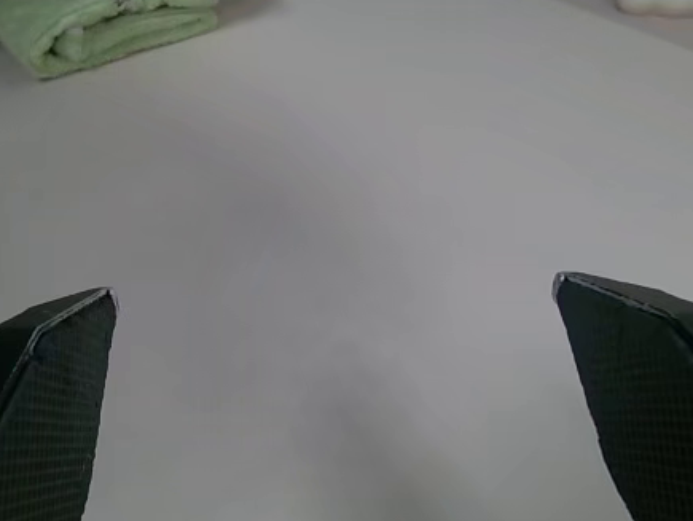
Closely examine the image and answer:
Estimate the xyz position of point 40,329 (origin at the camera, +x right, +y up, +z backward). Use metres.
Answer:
(-0.036, -0.008, -0.071)

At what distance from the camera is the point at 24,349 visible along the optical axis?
67 mm

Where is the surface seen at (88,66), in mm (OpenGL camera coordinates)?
(-188, 143, -446)

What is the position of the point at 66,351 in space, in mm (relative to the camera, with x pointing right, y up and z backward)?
(-35, -11, -75)

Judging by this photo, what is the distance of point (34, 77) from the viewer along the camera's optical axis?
438mm

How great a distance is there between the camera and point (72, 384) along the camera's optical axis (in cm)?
7.7

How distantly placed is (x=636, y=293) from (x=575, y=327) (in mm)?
14

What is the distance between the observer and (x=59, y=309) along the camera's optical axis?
7.9 cm

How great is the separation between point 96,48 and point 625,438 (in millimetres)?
453

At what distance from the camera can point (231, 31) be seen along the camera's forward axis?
507 mm

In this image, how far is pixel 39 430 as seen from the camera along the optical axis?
0.066 m

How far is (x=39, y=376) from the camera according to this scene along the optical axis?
0.067 meters

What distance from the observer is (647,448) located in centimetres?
8.1

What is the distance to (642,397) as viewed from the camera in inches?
3.23
